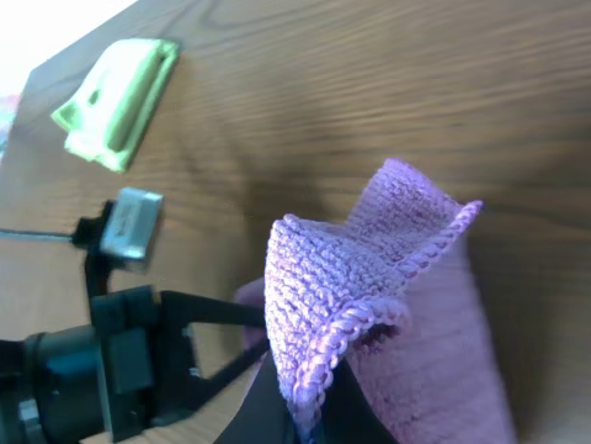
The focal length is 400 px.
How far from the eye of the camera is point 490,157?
220mm

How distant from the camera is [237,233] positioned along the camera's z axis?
0.331m

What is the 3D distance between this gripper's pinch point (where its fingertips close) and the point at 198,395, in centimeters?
13.3

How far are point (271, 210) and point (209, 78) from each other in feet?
0.612

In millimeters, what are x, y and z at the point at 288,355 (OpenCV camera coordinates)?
(-1, 25, 76)

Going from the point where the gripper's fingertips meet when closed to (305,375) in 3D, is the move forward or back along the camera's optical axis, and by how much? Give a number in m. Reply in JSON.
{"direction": "back", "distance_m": 0.023}

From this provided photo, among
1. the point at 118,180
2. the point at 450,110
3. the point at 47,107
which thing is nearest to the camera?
the point at 450,110

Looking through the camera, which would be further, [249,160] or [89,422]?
[249,160]

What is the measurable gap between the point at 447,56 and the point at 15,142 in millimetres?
864

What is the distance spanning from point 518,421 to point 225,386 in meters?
0.146

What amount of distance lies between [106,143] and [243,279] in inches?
10.28

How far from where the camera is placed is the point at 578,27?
208 millimetres

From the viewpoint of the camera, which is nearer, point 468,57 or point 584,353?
point 584,353

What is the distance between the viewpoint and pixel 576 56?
8.08 inches

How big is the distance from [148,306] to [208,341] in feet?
0.447

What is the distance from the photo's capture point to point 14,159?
2.560 feet

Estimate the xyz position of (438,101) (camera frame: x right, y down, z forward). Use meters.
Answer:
(0.090, -0.075, 0.248)

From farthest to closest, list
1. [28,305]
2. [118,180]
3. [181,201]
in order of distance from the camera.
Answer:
[28,305] → [118,180] → [181,201]

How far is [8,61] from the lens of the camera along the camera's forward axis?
0.890 metres

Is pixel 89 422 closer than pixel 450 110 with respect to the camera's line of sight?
Yes

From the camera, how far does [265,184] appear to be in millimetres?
325

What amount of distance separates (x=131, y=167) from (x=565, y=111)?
0.430m

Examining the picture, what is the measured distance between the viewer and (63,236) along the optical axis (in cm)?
54.5

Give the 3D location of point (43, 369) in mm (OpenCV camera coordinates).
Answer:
(-120, 70, 190)

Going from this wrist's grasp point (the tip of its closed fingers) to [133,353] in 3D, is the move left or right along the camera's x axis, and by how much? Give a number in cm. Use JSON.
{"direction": "left", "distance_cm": 7.5}

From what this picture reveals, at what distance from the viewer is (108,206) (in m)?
0.238

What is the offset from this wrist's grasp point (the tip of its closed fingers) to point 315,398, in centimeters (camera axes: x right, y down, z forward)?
(0.3, -0.6, -3.1)
